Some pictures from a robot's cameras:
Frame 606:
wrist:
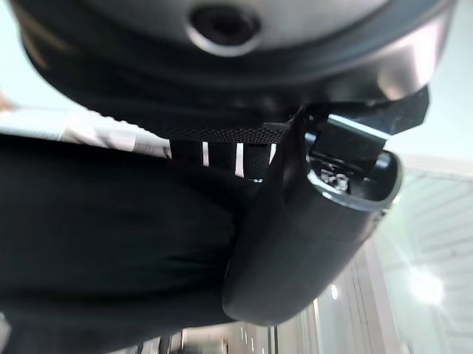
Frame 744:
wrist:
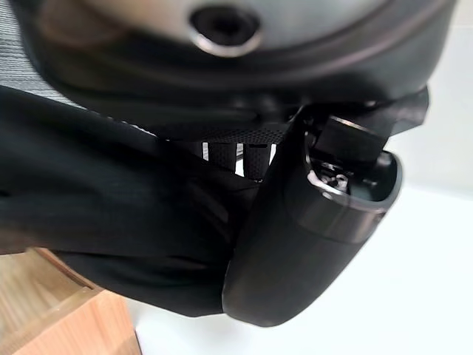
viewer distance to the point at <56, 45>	5 centimetres
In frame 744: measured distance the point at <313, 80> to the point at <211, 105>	3 centimetres
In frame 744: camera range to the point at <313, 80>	5 centimetres
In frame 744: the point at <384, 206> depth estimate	7 centimetres
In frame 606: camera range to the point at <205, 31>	5 centimetres
